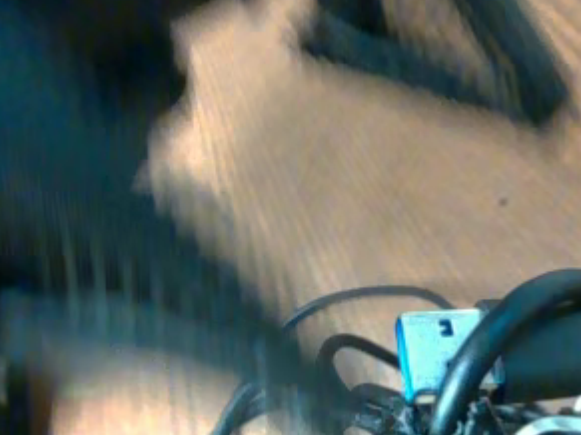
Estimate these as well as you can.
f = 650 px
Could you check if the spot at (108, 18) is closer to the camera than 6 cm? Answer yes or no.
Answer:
No.
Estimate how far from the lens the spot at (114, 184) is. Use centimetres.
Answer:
8.6 cm.
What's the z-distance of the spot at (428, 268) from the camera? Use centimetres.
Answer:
33.4 cm.
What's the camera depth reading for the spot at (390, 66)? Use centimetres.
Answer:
16.5 cm.
